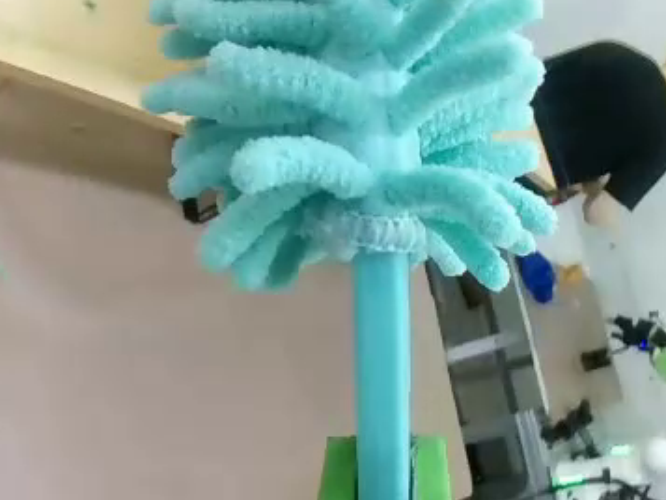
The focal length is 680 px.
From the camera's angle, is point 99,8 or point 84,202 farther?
point 84,202

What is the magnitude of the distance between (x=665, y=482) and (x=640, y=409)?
129.0 centimetres

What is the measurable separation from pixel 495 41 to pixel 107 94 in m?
0.483

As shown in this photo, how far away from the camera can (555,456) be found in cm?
199.6

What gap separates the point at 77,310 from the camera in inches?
24.77

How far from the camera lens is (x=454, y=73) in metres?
0.108

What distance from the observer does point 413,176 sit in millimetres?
110

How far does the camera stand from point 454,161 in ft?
0.397

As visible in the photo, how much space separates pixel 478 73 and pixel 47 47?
477 mm

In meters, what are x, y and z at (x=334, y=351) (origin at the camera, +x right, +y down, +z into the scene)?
(0.002, 0.145, 0.960)

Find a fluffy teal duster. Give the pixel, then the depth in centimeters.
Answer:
[338, 55], 11.0 centimeters

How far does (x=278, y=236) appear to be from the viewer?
117mm

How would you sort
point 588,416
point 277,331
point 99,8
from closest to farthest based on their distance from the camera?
1. point 99,8
2. point 277,331
3. point 588,416

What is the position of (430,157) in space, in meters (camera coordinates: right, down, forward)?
(0.017, -0.017, 0.120)

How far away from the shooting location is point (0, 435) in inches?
20.27

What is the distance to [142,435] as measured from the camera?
2.102ft

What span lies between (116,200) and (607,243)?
10.662 feet

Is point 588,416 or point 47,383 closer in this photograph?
point 47,383
